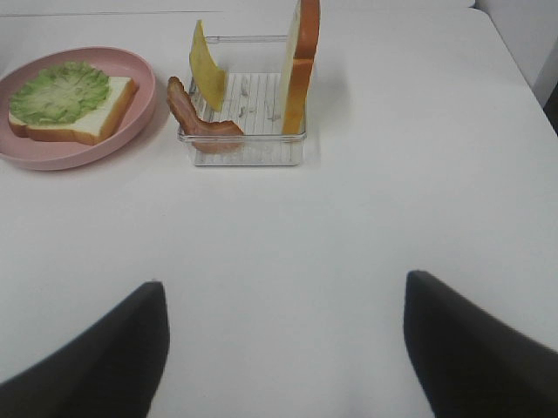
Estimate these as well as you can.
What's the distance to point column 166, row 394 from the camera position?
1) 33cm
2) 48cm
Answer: 1
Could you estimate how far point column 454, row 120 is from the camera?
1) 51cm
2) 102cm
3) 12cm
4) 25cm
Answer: 1
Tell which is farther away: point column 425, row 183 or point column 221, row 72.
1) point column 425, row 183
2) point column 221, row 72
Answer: 2
